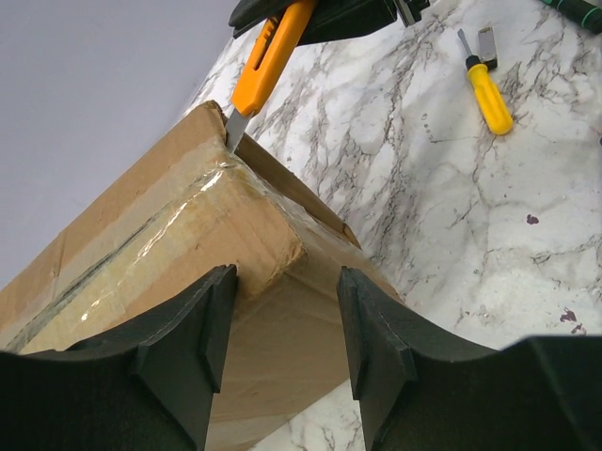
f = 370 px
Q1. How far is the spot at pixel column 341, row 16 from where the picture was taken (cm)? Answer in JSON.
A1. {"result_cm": 20.8}

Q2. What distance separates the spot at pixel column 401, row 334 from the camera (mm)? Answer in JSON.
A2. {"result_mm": 81}

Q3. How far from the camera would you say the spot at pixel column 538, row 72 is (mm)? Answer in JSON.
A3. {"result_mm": 345}

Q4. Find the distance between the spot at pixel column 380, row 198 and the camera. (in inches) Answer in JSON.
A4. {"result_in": 14.8}

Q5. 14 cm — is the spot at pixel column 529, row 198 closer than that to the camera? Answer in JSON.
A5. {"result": false}

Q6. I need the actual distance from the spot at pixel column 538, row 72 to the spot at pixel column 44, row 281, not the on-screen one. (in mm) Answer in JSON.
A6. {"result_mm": 436}

